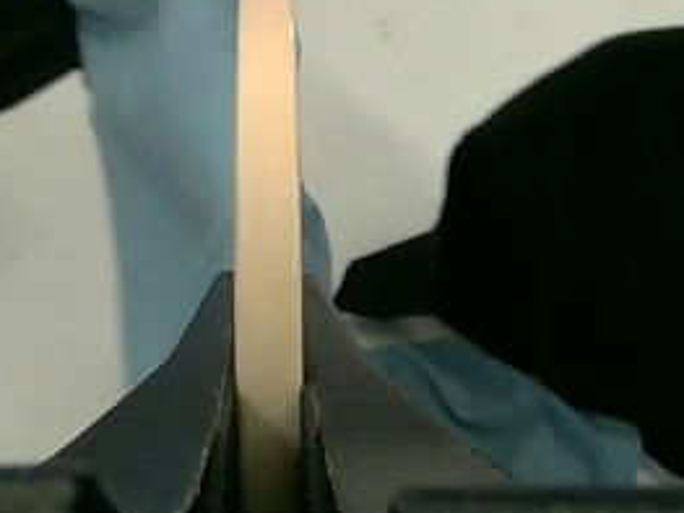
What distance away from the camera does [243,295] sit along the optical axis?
0.356 feet

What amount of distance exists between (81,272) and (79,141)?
11.1cm

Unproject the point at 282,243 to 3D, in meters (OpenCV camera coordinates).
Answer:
(-0.006, -0.002, 0.109)

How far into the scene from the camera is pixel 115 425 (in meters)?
0.093

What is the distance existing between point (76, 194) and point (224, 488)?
0.673 metres

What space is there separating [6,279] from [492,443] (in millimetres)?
344

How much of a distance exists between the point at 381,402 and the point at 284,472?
1.4cm

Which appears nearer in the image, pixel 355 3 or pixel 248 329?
pixel 248 329

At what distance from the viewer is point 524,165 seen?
457 millimetres

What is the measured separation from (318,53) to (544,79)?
1.186 feet

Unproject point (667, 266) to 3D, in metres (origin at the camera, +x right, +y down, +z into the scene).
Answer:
(0.150, 0.004, 0.486)

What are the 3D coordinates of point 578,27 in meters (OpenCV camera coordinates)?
(0.171, -0.166, 0.738)

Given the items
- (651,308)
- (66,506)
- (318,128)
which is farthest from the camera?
(318,128)

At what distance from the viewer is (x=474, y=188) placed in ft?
1.597

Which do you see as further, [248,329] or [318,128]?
[318,128]

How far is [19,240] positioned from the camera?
0.711 meters

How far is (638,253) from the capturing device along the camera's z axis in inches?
19.04

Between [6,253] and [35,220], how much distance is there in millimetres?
31

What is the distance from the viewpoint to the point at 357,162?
2.317 feet

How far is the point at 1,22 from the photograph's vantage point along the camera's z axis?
412 mm

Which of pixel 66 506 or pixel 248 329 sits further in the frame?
pixel 248 329

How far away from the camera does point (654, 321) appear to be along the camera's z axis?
0.523 m

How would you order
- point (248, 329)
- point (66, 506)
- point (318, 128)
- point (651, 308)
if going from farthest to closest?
1. point (318, 128)
2. point (651, 308)
3. point (248, 329)
4. point (66, 506)
